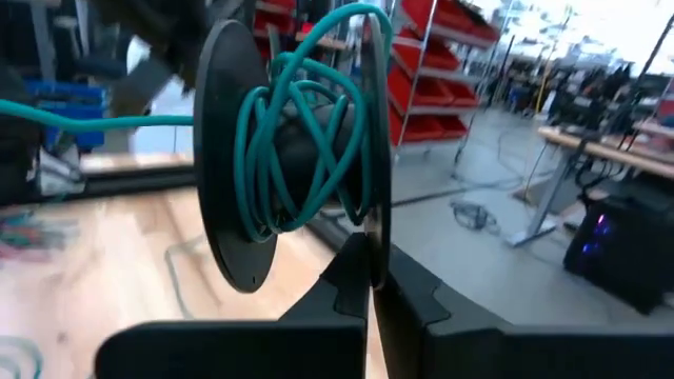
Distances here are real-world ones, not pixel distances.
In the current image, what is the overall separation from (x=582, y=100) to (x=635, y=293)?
119.0cm

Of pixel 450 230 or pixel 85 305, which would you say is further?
pixel 450 230

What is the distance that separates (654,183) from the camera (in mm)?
1908

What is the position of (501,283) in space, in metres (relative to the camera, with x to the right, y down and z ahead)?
(0.900, 0.511, 1.869)

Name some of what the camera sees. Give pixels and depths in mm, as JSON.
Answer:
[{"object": "spool", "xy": [290, 142], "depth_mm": 102}]

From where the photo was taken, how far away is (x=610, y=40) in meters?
4.456

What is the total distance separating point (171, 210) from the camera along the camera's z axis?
0.540m

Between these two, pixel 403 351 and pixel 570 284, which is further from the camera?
pixel 570 284

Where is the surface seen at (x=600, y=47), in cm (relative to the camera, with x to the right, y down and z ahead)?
(351.0, -192.3, 451.2)

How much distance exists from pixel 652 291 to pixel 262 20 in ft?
14.338

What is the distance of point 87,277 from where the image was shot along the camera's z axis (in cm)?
38.5

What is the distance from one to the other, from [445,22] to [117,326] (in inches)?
123.09

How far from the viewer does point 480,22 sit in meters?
3.134

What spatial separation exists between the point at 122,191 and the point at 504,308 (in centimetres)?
173.4

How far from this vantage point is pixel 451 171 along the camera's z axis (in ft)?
11.562

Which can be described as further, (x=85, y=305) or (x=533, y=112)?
(x=533, y=112)

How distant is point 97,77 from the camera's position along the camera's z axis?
8.664 ft

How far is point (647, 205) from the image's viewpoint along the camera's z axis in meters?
1.849
